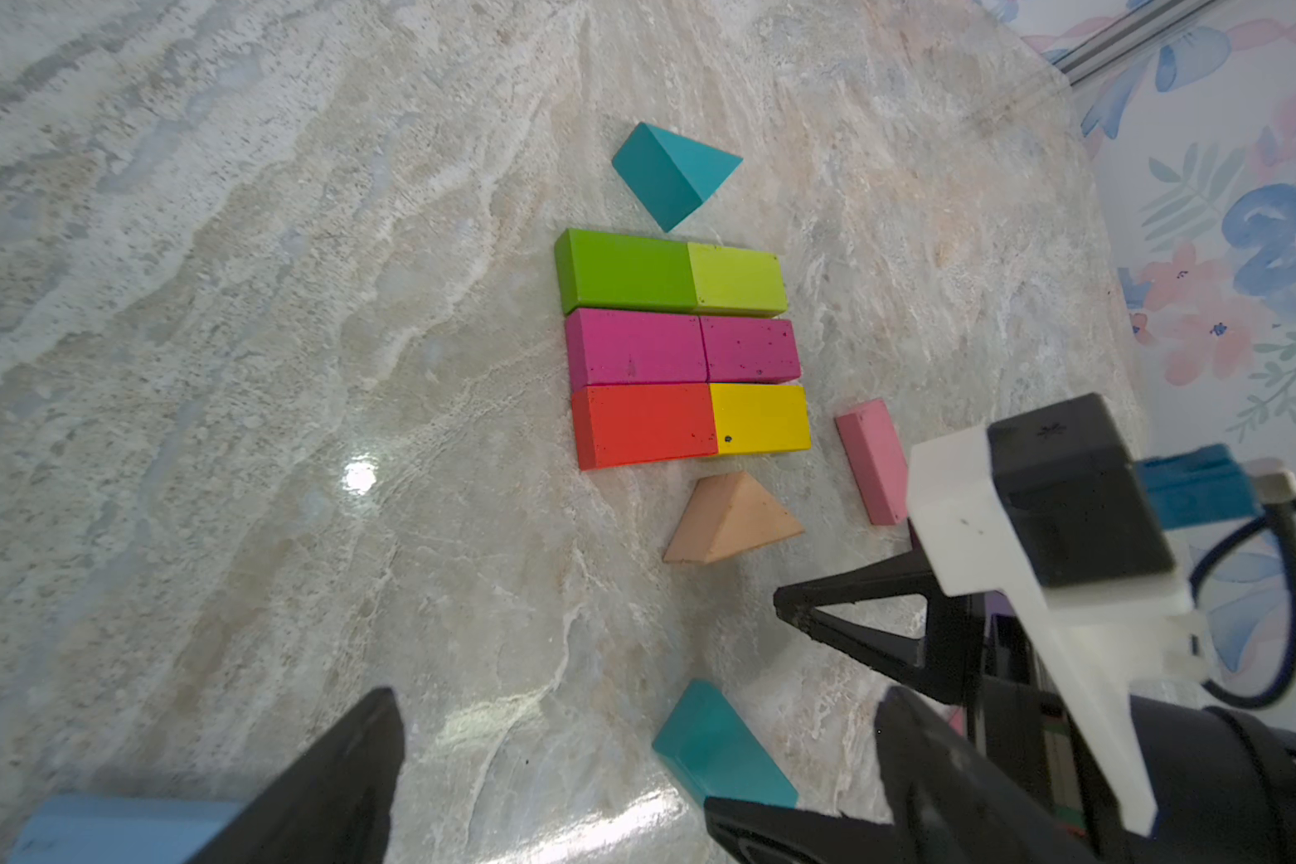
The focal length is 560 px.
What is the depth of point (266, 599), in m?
0.16
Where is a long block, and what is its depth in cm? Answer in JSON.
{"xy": [641, 423], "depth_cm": 22.1}
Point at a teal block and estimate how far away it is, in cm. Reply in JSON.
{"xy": [713, 754], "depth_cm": 20.7}
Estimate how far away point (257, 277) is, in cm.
17.3
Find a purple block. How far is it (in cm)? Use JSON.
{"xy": [751, 351], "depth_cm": 26.2}
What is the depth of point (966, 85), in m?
0.50
